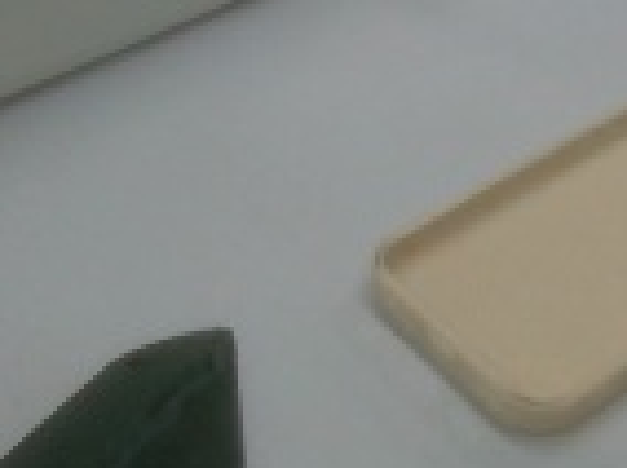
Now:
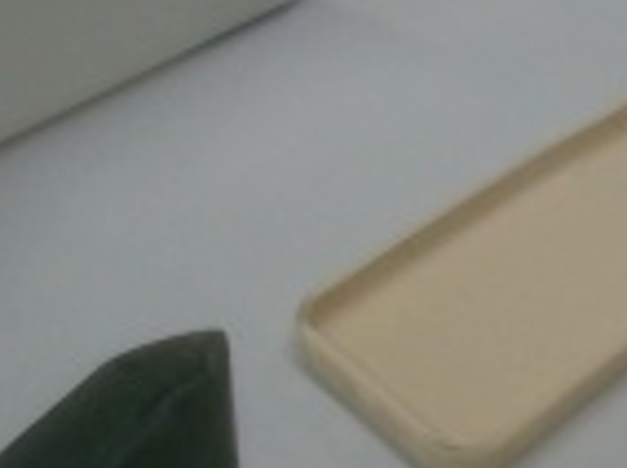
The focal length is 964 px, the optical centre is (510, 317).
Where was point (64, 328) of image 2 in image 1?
[138, 257]
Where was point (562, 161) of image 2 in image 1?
out of view
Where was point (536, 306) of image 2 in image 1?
[611, 267]
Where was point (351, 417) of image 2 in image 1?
[423, 364]
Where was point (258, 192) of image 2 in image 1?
[332, 134]
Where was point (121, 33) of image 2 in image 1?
out of view
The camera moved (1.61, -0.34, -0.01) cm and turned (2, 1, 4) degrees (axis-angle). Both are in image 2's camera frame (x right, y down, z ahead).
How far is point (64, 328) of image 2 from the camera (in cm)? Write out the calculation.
In image 1: (138, 257)
Lens distortion: small
With the camera's turn undone = (138, 257) rotated by (-2, -1, -4) degrees = (117, 317)
Shift in x = 117 − 64 = 53 px
Pixels from centre = 117 − 510 = -393 px
Depth = (focal length × move right − pixels from centre × move ahead) / shift = (964 × 1.61 − (-393) × (-0.01)) / 53 = (1552.04 − 3.93) / 53 = 1548.11 / 53 = 29.2 cm
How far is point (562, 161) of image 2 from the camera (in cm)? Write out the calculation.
In image 1: out of view, so can't triangulate
Depth by eye ≈ 33.2 cm
